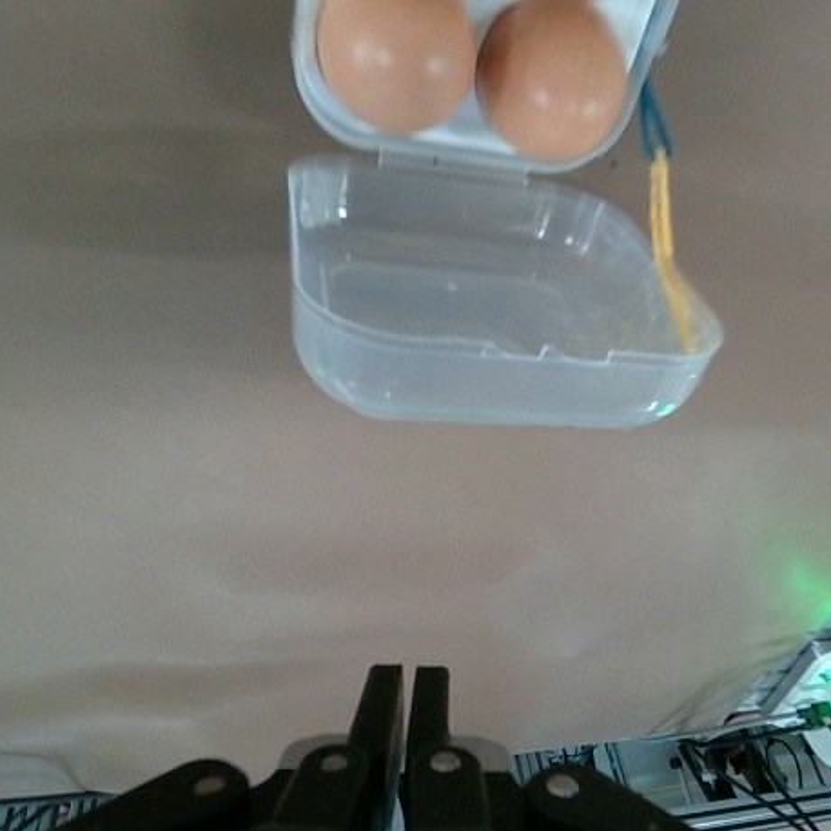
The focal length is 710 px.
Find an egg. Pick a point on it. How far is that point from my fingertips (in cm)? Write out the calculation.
Where the fingertips would meet: at (409, 709), depth ≈ 16.4 cm
Egg: at (398, 58), depth ≈ 18.2 cm
Forward = object depth - fingertip depth = 18.2 - 16.4 = 1.8 cm
Right of the fingertips ≈ -0.4 cm
Down from the fingertips ≈ -16.2 cm
Total distance = √(forward² + right² + down²) = √(1.8² + (-0.4)² + (-16.2)²) = 16.3 cm
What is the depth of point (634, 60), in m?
0.21
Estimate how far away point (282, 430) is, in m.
0.34
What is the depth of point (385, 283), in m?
0.24
